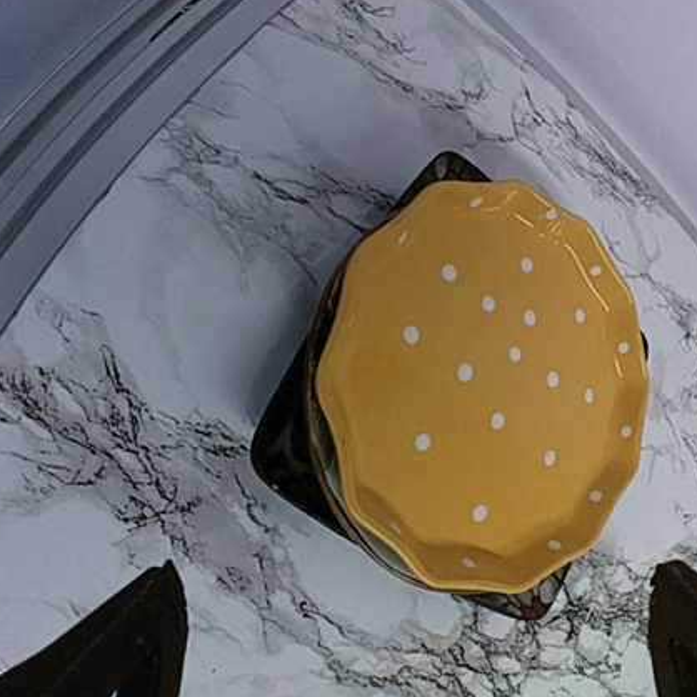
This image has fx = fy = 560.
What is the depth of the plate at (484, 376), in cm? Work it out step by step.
True size ≈ 18.7 cm
Opposite edges: (481, 185), (481, 591)
Size in the image = 591 - 185 = 406 px
Depth = focal length · true size / size in the image = 560 · 18.7 / 406 = 25.8 cm
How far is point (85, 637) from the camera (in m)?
0.064
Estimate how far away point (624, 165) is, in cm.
40.7
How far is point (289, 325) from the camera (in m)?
0.257
